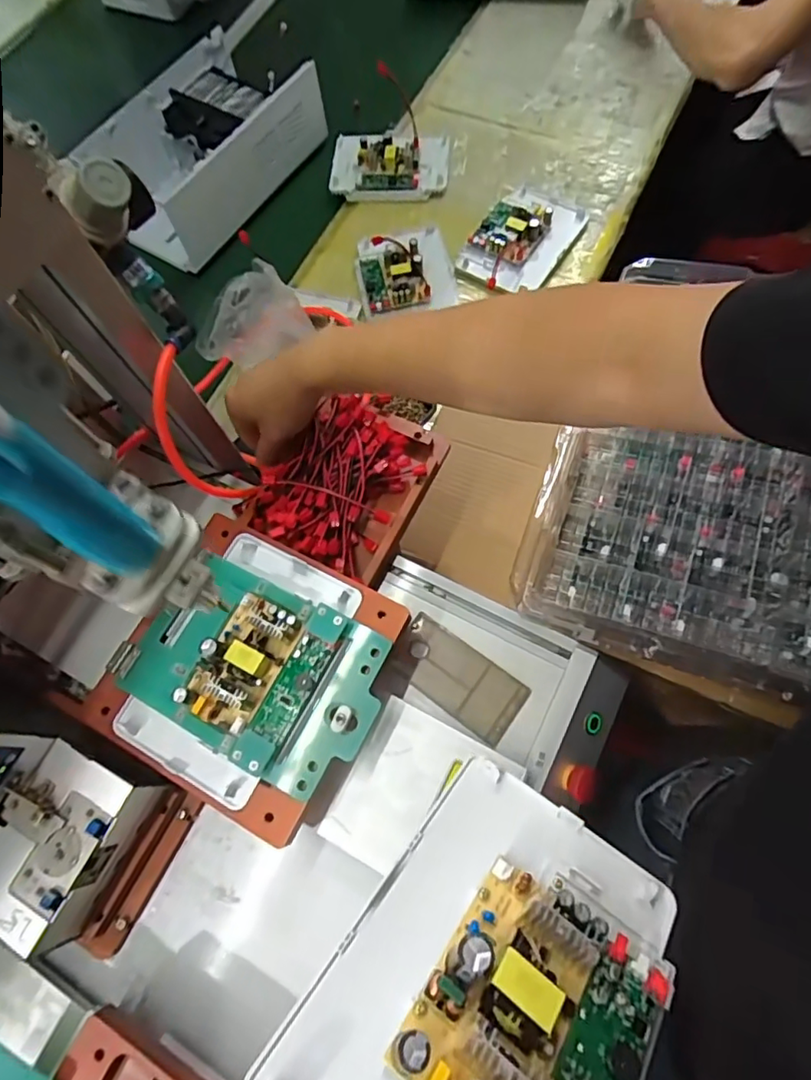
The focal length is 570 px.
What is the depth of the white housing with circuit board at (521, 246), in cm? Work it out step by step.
Edges: (552, 200), (487, 289)
Physical size ≈ 16.5 cm
Size in pixels = sqrt((552 - 487)^2 + (289 - 200)^2) = 110 px
Distance = focal length * physical size / size in pixels = 570 * 16.5 / 110 = 85.5 cm
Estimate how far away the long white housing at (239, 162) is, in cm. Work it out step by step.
Edges: (133, 239), (312, 59)
Physical size ≈ 40.7 cm
Size in pixels = sqrt((312 - 133)^2 + (239 - 59)^2) = 254 px
Distance = focal length * physical size / size in pixels = 570 * 40.7 / 254 = 91.3 cm
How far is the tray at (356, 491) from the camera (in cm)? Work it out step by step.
Edges: (376, 398), (292, 551)
Physical size ≈ 16.8 cm
Size in pixels = sqrt((376 - 292)^2 + (551 - 398)^2) = 175 px
Distance = focal length * physical size / size in pixels = 570 * 16.8 / 175 = 54.7 cm
